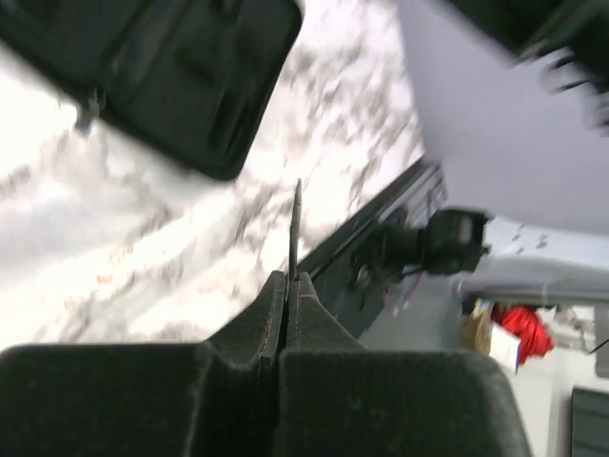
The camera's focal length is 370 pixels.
Is the surface at x=468, y=269 nearer to the camera than the surface at x=427, y=146, or the other way round?
A. the surface at x=427, y=146
B. the surface at x=468, y=269
B.
What depth would a depth sensor at the camera report for the surface at x=407, y=35?
A. 6.7in
B. 3.3in
C. 13.5in
D. 27.3in
D.
Can you tell me whether the surface at x=461, y=152 or the surface at x=483, y=328 is closer to the camera?
A. the surface at x=461, y=152
B. the surface at x=483, y=328
A.
Depth comparison between the surface at x=452, y=220 and the surface at x=114, y=18: which is farther?
A. the surface at x=114, y=18
B. the surface at x=452, y=220
B.
What's the length of the vector from the surface at x=114, y=18 to the surface at x=483, y=328?
A. 54.1in
B. 25.6in
C. 37.2in
C.
How far off is the surface at x=407, y=35 from the surface at x=461, y=152?
A. 9.8in
B. 17.8in
A.
